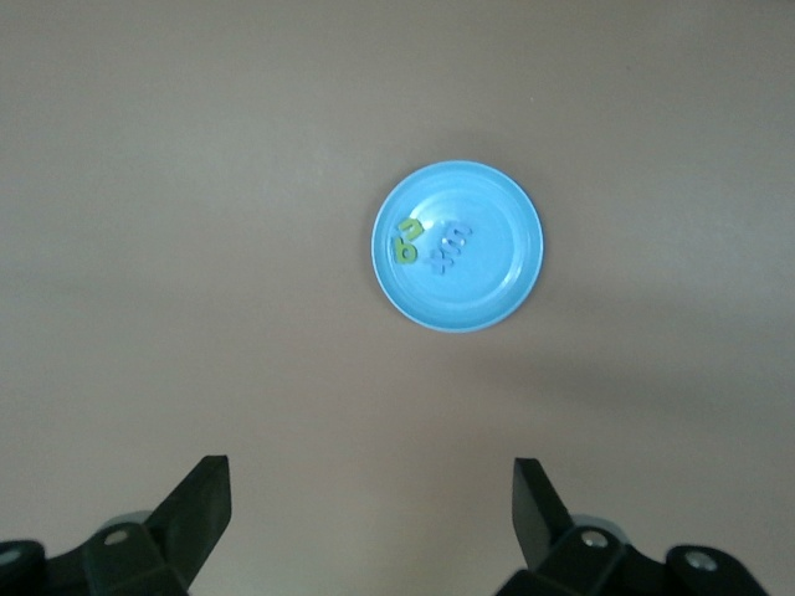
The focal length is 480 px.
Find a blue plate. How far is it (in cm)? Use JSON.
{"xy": [456, 232], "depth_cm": 58.2}
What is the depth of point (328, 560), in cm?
66.3
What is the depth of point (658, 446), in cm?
60.2
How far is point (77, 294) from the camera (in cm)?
63.9
